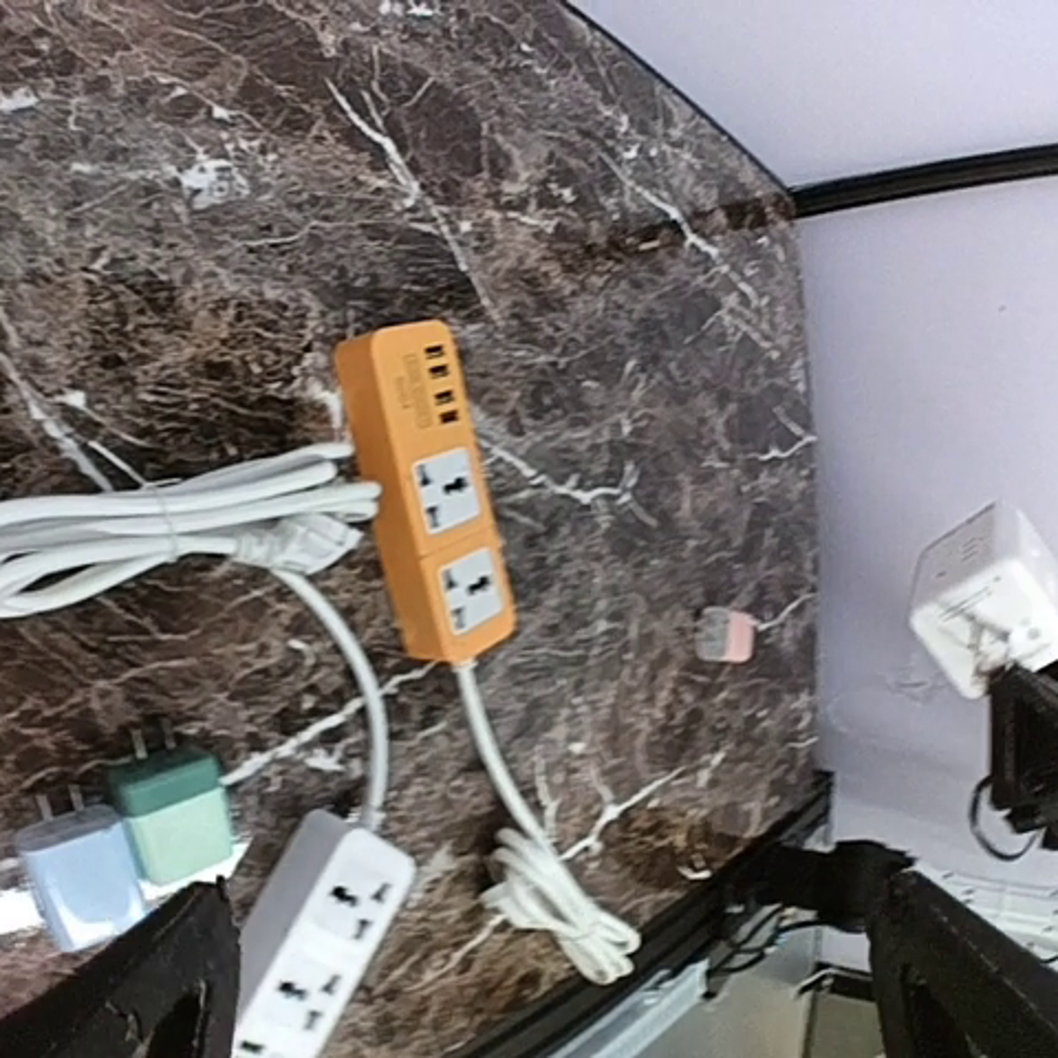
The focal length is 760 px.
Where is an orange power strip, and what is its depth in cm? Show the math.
Pixel: (400, 373)
Edges: (390, 330), (462, 659)
Apparent size = √((462 - 390)² + (659 - 330)²) = 337 px
True size ≈ 15.5 cm
Distance = focal length × true size / apparent size = 760 × 15.5 / 337 = 35.0 cm
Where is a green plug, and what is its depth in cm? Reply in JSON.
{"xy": [170, 799], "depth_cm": 24.1}
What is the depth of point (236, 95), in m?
0.286
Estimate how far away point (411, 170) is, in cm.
36.9
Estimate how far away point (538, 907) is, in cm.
37.9
